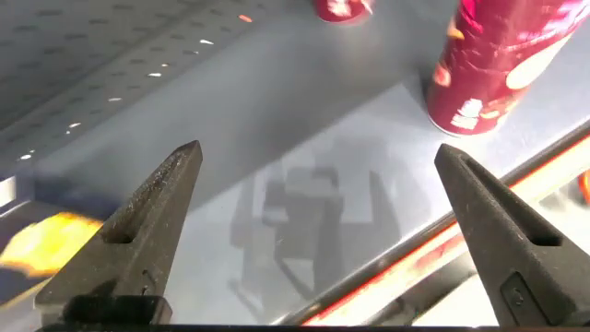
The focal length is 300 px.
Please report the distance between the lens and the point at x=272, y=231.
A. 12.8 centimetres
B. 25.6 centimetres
B
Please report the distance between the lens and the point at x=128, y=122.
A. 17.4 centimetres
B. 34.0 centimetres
B
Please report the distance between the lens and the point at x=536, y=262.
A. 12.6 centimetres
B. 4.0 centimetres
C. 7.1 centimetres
C
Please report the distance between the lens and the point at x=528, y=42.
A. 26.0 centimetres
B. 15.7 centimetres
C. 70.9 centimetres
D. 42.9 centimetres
B
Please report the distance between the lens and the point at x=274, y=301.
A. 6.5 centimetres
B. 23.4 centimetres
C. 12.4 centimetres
B
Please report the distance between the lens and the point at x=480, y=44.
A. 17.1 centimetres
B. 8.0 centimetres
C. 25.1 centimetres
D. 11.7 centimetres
A
